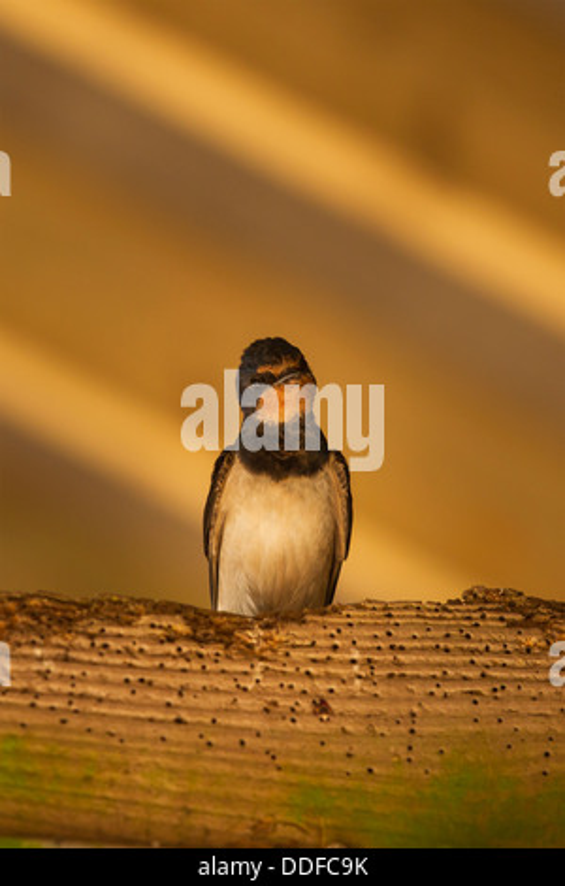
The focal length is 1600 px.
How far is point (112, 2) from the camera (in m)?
0.653
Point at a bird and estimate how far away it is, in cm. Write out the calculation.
Location: (277, 498)
Endpoints: (274, 613), (281, 338)
Apparent size = √((281 − 274)² + (613 − 338)²) = 275 px
Actual size ≈ 10.0 cm
Distance from the camera = focal length × actual size ÷ apparent size = 1600 × 10.0 ÷ 275 = 58.2 cm
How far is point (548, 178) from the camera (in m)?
0.665
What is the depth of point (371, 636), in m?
0.447
